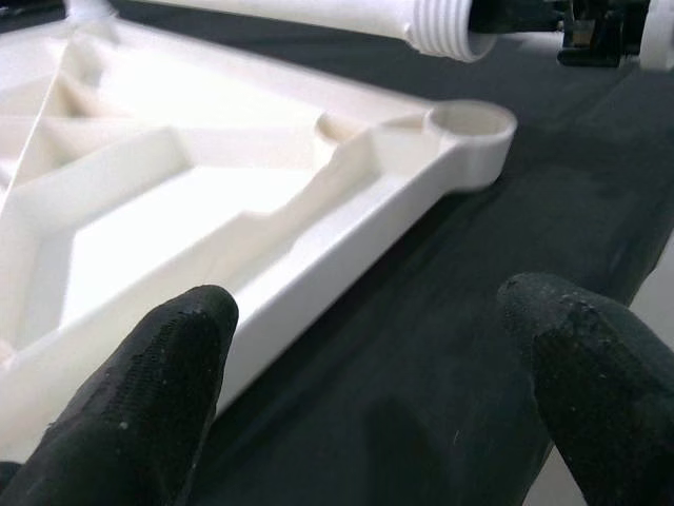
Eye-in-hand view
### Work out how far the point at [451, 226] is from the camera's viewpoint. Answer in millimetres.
The point at [451, 226] sits about 234mm away.

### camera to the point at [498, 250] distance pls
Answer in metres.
0.223m.

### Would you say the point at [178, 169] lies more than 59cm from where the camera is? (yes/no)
No

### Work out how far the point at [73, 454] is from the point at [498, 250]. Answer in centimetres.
That's roughly 20.6cm.

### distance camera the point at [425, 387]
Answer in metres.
Maybe 0.172m.

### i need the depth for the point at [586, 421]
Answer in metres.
Its depth is about 0.072m.

